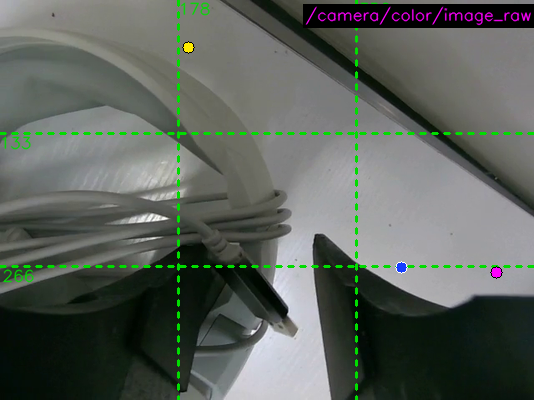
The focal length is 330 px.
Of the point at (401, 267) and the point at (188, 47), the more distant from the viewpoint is the point at (401, 267).
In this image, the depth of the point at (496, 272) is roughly 10.1 inches.
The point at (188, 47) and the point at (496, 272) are 10.8 inches apart.
